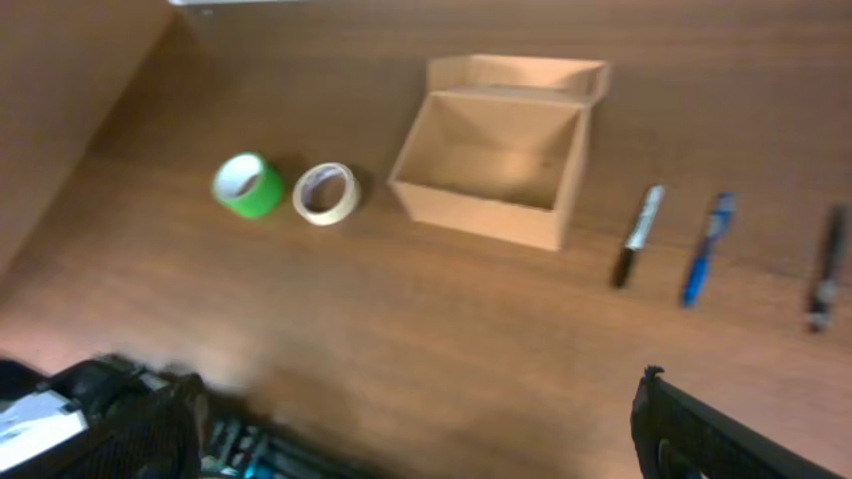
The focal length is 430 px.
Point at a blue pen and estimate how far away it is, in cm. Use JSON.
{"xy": [723, 212], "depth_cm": 47.5}
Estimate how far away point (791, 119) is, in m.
0.497
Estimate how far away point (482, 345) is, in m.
0.494
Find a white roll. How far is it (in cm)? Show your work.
Pixel: (324, 172)
Opposite edges: (296, 209), (355, 179)
Size in pixels = sqrt((355 - 296)^2 + (209 - 179)^2) = 66 px
True size ≈ 9.8 cm
Depth = focal length * true size / size in pixels = 430 * 9.8 / 66 = 63.8 cm
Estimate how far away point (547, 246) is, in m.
0.508
